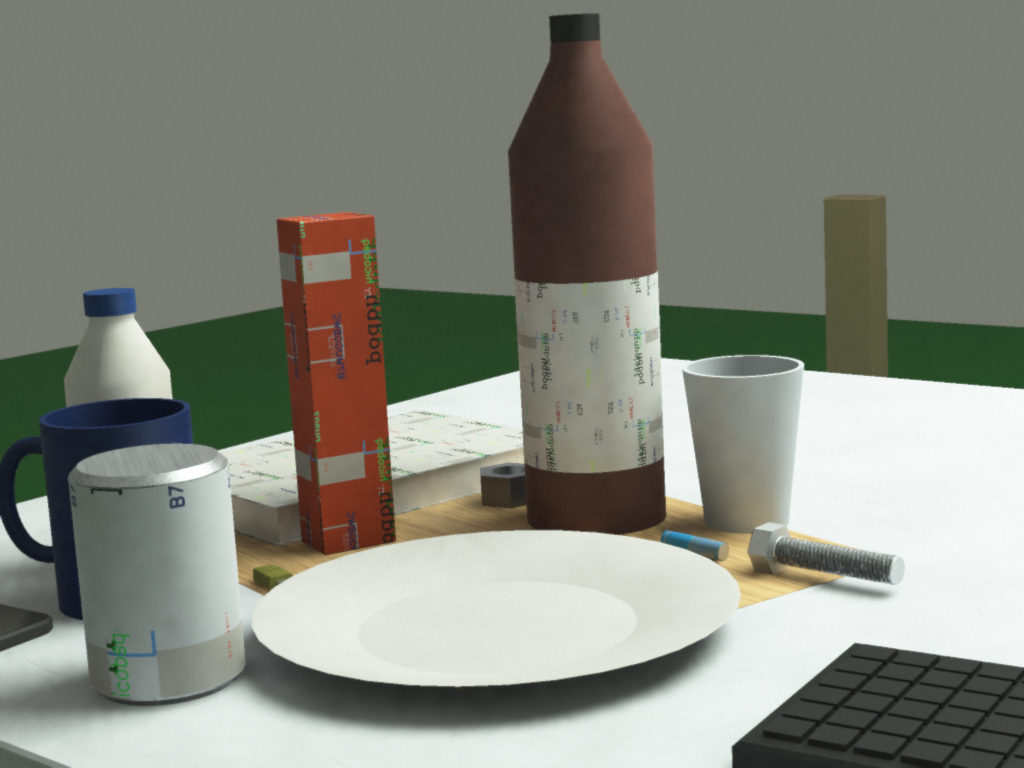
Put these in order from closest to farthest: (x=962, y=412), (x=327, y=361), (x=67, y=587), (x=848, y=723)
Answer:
(x=848, y=723) < (x=67, y=587) < (x=327, y=361) < (x=962, y=412)

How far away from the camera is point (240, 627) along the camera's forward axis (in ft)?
2.644

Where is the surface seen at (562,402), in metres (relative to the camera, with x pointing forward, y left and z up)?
(1.007, -0.030, -0.011)

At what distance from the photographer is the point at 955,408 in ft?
4.342

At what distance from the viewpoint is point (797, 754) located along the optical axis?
656 millimetres

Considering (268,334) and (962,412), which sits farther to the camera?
(268,334)

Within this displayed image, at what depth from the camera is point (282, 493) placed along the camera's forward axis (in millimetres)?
1063

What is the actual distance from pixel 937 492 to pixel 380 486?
0.359 m

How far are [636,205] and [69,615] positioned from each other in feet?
1.310

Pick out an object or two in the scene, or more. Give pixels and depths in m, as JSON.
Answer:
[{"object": "can", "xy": [157, 573], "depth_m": 0.765}, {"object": "battery", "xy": [697, 545], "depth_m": 0.962}]

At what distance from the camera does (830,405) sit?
4.461 ft

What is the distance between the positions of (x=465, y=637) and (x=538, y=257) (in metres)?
0.260

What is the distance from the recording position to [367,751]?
715 millimetres

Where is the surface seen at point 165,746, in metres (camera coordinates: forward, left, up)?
(0.732, 0.151, -0.158)

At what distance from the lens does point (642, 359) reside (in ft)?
3.314

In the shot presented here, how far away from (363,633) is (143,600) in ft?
0.424

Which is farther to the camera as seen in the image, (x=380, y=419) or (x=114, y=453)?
(x=380, y=419)

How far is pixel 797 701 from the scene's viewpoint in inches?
27.55
